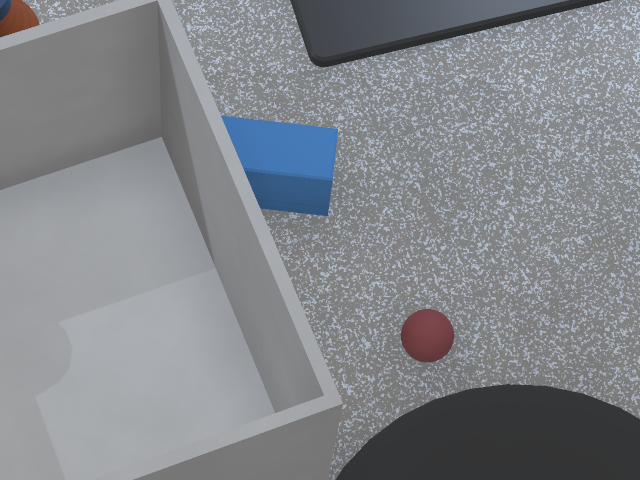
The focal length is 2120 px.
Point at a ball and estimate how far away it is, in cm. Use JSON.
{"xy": [427, 335], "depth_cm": 124.0}
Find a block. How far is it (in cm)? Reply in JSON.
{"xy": [286, 163], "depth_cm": 125.5}
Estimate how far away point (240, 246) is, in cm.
116.7
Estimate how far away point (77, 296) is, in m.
1.267
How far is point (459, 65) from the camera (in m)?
1.349
